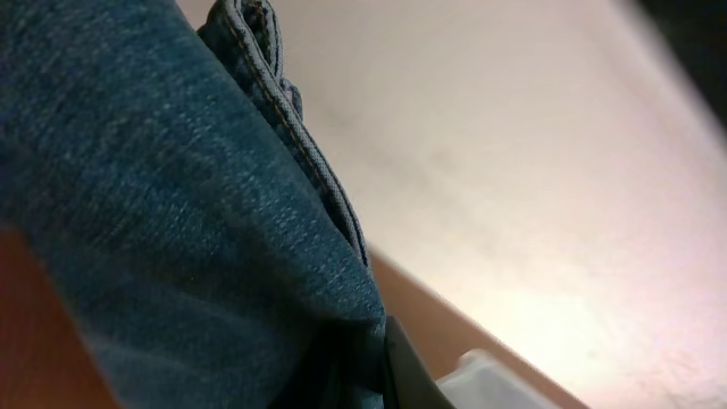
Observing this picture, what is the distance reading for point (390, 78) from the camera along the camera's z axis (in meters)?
0.38

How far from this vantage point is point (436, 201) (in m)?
0.47

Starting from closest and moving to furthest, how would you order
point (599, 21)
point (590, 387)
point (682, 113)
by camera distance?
point (599, 21), point (682, 113), point (590, 387)

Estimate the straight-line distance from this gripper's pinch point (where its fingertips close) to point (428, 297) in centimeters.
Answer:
50.0

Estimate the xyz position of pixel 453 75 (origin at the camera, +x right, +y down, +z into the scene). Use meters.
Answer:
(0.090, -0.130, 0.368)

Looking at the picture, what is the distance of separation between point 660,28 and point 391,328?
1.264 ft

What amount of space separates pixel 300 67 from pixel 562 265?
0.42 meters

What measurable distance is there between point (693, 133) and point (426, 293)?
376 mm

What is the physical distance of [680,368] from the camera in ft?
1.97

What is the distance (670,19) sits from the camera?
1.017 feet

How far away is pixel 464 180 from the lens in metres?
0.44

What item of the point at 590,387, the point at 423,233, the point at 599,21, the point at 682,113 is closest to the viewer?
the point at 599,21

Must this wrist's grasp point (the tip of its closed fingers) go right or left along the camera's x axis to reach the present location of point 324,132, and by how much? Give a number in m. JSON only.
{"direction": "left", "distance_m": 0.045}

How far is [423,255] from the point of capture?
529mm

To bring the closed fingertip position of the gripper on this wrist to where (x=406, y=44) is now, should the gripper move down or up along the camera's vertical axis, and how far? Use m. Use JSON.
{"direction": "up", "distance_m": 0.190}

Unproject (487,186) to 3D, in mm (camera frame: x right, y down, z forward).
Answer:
(148, -22, 440)

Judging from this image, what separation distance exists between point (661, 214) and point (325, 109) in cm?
40.9

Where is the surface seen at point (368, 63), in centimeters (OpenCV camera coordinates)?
(0.5, -14.5, 37.4)

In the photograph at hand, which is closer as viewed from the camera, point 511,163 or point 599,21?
point 599,21

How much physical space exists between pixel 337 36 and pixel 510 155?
224 mm

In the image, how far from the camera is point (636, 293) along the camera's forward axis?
20.06 inches

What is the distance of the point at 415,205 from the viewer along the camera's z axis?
0.47 m

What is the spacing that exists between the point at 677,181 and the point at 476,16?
28.9cm

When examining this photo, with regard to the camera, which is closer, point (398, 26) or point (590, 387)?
point (398, 26)

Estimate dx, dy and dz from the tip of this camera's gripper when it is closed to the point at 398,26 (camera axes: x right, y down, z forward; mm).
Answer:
(34, -204, 254)

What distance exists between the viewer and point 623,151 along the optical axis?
388 mm

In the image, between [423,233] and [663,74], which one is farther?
[423,233]
